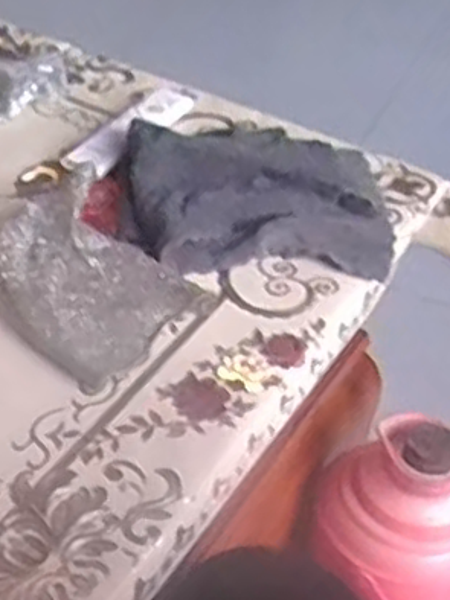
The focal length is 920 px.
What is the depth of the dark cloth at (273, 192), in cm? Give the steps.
Endpoints: (125, 201), (390, 217)
Actual size ≈ 20.0 cm
Size in pixels = √((390 − 125)² + (217 − 201)²) = 265 px
Depth = focal length × actual size / size in pixels = 920 × 20.0 / 265 = 69.4 cm
